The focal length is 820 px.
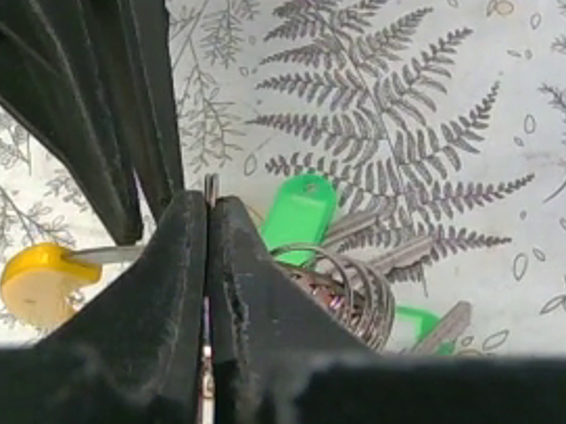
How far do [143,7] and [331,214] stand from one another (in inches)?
6.23

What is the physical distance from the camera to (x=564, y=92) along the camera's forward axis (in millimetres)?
325

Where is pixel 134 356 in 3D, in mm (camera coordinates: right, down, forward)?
(-14, 14, 79)

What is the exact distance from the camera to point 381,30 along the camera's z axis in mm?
347

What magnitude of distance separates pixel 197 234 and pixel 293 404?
8.6cm

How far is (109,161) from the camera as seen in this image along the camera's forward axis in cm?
16.0

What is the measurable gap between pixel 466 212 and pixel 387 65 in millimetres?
72

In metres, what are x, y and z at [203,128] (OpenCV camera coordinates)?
(-0.033, -0.034, 0.332)

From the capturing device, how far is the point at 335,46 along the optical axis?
34.5 cm

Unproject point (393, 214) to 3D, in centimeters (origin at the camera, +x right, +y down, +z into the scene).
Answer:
(4.0, 0.0, 30.8)

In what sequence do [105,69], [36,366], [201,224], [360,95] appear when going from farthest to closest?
[360,95], [105,69], [201,224], [36,366]

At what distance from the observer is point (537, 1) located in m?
0.35

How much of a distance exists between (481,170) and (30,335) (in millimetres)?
177

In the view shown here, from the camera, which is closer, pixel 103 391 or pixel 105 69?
pixel 103 391

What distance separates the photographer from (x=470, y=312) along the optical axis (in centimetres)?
29.0

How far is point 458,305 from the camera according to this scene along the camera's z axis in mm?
291

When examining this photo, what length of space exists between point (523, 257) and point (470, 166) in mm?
40

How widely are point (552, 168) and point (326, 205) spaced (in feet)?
0.28

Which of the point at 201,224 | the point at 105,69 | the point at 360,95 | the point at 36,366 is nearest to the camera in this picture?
the point at 36,366

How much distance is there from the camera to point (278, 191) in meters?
0.32

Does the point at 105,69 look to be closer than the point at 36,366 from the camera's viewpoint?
No

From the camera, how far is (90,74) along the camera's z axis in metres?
0.16
